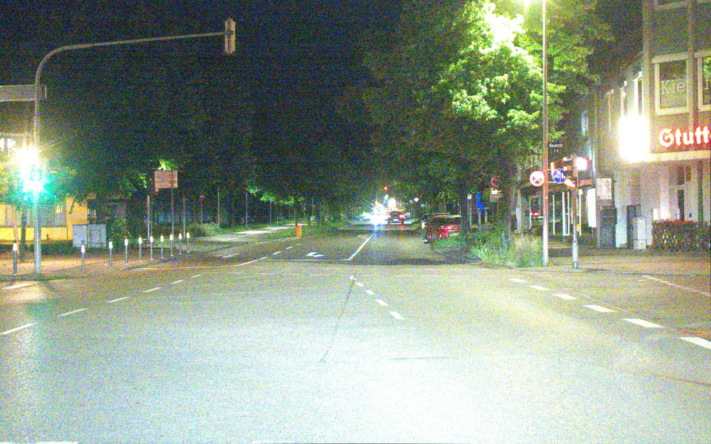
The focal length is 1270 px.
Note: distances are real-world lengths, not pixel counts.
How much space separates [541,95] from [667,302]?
57.5 feet

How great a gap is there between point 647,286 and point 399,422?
1898cm

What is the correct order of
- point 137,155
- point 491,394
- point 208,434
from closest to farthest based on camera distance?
point 208,434 < point 491,394 < point 137,155

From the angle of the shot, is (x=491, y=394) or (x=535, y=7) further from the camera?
(x=535, y=7)

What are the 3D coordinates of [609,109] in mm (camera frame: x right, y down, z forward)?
(10298, -4308, 50966)

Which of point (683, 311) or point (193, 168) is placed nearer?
point (683, 311)

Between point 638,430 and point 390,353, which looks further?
point 390,353

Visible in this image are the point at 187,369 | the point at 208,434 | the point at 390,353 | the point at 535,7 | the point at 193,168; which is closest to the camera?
the point at 208,434

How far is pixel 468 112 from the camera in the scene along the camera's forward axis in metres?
38.3

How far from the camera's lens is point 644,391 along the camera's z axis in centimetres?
1101

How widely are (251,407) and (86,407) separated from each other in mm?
1288

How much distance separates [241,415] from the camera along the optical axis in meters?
9.45

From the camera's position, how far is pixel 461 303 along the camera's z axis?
72.2 feet

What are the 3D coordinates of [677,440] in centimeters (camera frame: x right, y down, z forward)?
(221, 151, 865)

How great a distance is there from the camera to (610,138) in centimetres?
5098

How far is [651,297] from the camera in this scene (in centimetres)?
2354

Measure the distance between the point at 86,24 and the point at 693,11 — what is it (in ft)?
94.1

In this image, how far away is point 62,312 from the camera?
19.4m

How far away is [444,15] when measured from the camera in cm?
3969

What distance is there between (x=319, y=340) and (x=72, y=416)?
5807 millimetres

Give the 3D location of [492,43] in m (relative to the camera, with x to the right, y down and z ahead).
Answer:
(4.27, -5.30, 38.93)

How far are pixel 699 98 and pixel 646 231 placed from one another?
972 cm

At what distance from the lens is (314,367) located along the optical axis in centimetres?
1246
